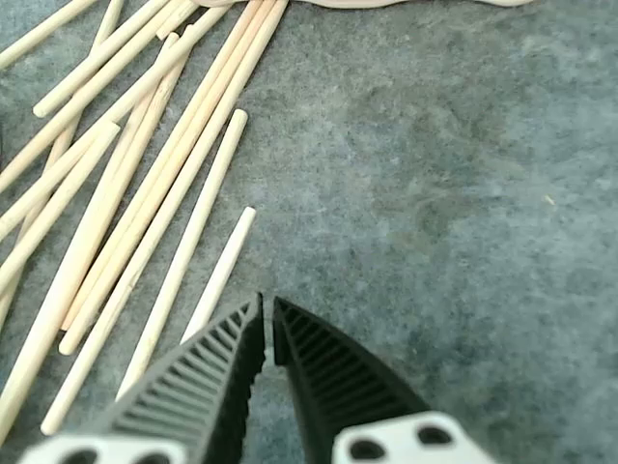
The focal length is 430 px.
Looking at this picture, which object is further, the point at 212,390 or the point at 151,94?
the point at 151,94

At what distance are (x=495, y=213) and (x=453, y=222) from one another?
14 millimetres

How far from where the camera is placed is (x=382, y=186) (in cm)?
14.9

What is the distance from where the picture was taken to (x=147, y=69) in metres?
0.173

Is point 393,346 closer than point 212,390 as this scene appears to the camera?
No

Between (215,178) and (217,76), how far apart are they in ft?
0.131

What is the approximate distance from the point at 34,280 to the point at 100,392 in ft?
0.162

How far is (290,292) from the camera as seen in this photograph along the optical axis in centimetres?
14.7

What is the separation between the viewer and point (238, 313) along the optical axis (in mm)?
116

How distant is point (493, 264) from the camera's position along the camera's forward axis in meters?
0.139

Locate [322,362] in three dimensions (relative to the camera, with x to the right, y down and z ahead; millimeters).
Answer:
(3, 28, 97)

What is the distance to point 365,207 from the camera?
149mm

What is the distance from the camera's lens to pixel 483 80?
15.0 centimetres

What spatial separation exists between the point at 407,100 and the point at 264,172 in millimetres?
57

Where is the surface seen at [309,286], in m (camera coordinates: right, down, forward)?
(0.000, 0.017, 0.147)

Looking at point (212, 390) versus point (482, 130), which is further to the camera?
point (482, 130)

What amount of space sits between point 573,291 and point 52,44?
0.218 meters

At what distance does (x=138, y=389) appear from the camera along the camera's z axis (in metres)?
0.089

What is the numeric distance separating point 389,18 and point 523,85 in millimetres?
53

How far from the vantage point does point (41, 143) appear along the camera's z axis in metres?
0.170

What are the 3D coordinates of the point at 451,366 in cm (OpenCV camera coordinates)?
(4.4, 4.1, 13.5)
